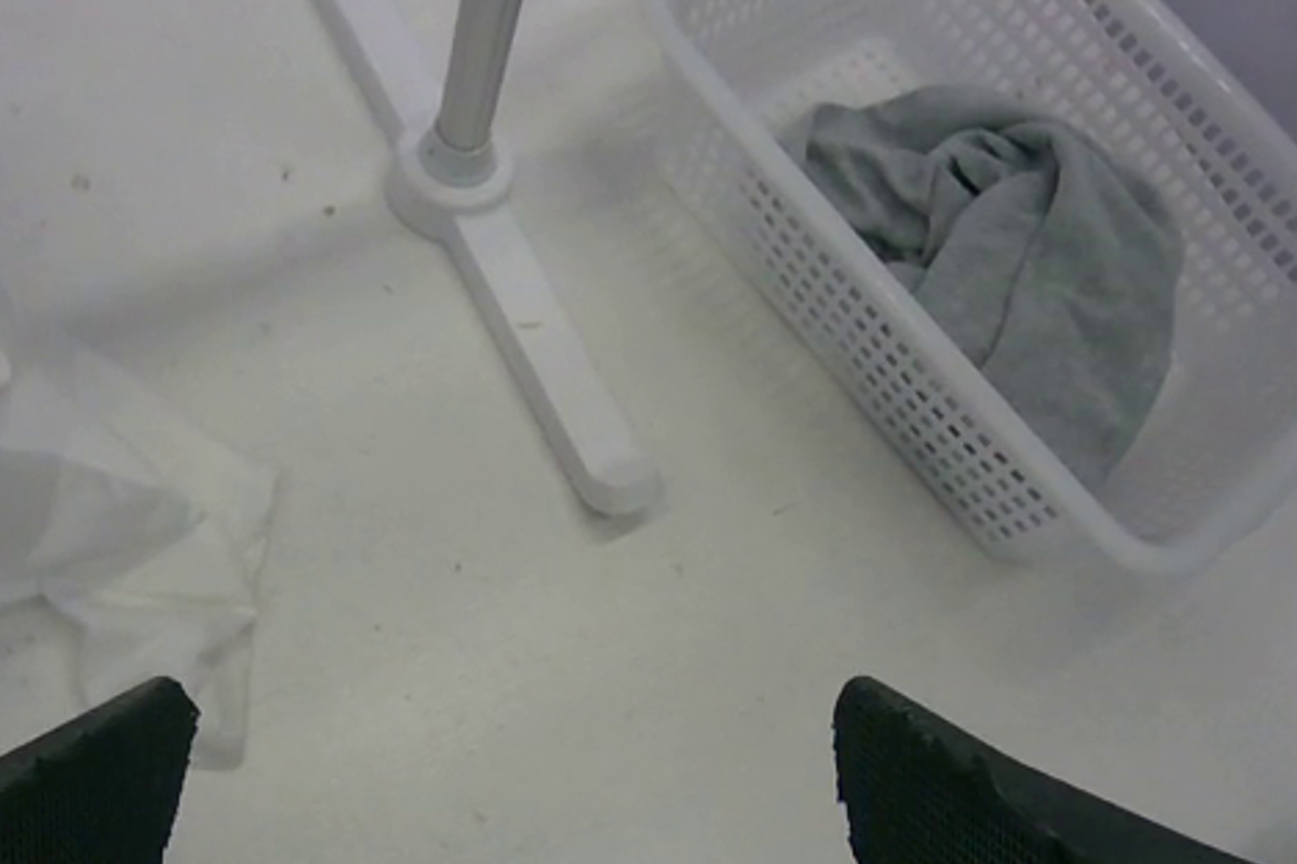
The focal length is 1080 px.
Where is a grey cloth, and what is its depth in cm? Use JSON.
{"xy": [1041, 252], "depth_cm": 47.6}
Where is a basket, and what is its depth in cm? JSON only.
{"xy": [782, 9], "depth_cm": 54.8}
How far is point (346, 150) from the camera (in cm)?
51.4
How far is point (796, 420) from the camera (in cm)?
53.0
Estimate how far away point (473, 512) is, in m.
0.47
